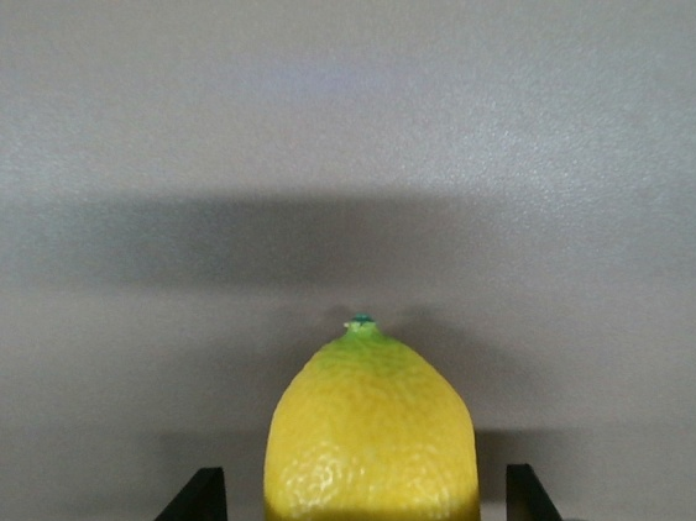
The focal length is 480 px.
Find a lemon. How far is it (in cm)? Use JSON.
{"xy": [372, 509], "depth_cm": 10.6}
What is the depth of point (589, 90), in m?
0.144
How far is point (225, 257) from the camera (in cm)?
15.6
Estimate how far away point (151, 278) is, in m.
0.158
